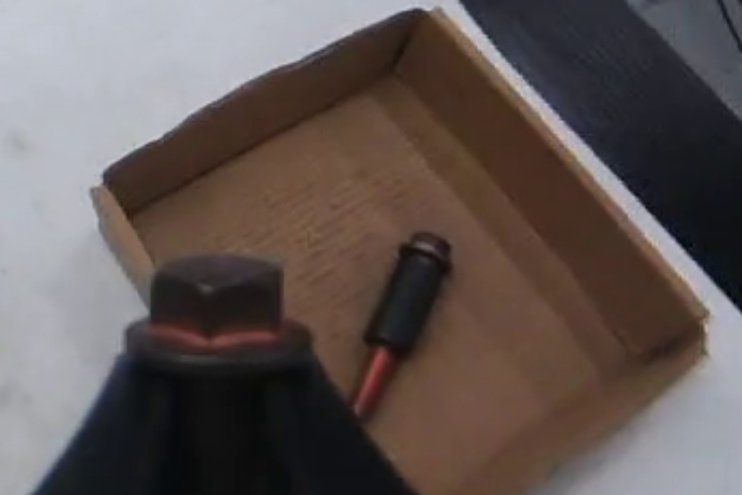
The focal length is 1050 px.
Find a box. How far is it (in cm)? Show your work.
Pixel: (558, 379)
Edges: (238, 86), (563, 459)
Size in pixels = sqrt((563 - 238)^2 + (459 - 86)^2) = 495 px
True size: about 16.6 cm
Depth = focal length * true size / size in pixels = 1050 * 16.6 / 495 = 35.2 cm
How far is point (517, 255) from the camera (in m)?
0.41
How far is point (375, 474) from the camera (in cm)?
8.9
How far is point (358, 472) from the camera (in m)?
0.09
